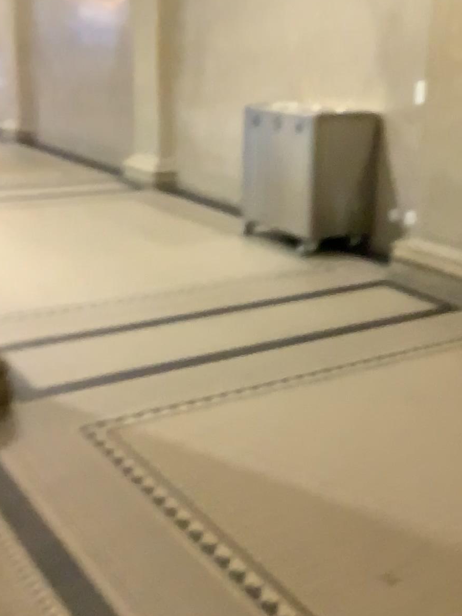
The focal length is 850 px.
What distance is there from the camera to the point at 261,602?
2.32 m

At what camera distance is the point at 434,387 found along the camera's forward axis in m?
3.73

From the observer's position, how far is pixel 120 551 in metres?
2.54

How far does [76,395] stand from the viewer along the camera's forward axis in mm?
3622

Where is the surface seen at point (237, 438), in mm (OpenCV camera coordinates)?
(27, 488, 3232)

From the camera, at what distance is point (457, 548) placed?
2.56 m

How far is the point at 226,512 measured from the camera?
2.74m

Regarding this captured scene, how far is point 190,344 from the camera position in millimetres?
4212

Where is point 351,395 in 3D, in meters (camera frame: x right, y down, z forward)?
(0.51, 0.37, 3.64)

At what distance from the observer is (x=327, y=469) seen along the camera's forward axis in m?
3.01

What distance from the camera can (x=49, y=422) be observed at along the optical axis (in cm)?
337
